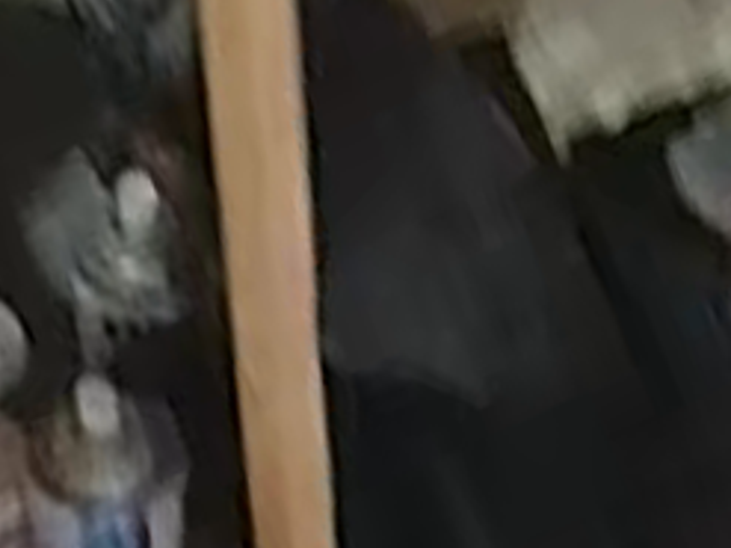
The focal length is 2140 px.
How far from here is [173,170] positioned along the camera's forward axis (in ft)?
3.368

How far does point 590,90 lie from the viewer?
0.792 metres

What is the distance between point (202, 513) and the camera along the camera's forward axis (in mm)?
918

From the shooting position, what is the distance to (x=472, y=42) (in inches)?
31.53

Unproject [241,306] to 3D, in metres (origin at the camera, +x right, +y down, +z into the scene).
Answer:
(-0.041, 0.011, 0.702)

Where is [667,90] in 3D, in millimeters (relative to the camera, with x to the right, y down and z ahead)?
(110, -67, 787)

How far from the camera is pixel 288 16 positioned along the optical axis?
65.7 cm

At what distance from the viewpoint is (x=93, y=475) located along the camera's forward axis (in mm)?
820

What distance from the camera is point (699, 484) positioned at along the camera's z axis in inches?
31.46

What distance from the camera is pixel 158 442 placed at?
0.842 metres

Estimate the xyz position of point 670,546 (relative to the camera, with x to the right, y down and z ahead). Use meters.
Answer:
(0.114, 0.102, 0.801)

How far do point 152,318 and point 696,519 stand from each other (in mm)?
254

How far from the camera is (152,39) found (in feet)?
3.323
